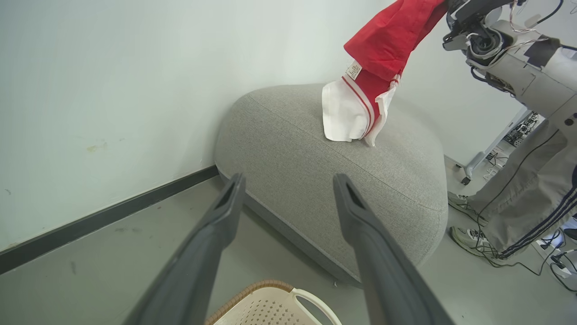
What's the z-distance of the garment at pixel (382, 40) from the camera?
The camera is 36.9 centimetres from the garment at pixel (382, 40).
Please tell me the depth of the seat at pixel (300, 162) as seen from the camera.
47.0 centimetres or so.
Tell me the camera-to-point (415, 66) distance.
Looks like 166.9 centimetres.
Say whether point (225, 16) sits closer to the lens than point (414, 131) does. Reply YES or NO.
YES.
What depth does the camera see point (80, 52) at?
29.4 centimetres.
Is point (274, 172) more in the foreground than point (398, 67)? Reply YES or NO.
NO.
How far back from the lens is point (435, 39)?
Approximately 153.6 centimetres.
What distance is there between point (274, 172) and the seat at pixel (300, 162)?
~7.1 centimetres
